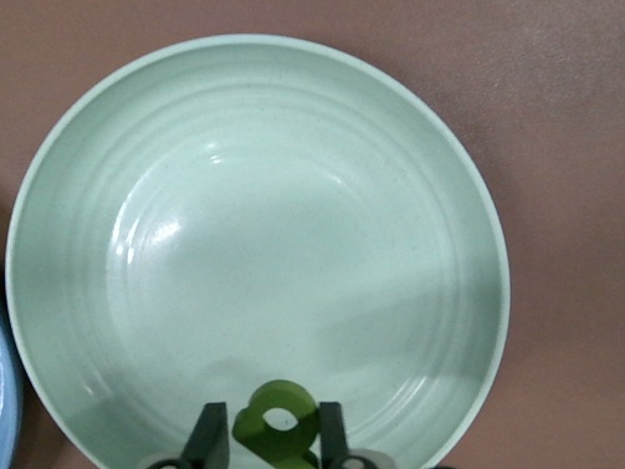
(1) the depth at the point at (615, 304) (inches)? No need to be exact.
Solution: Around 8 inches.
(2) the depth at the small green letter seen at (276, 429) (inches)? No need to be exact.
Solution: Around 6 inches.
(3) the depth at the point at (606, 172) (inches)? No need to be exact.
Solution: Around 8 inches.
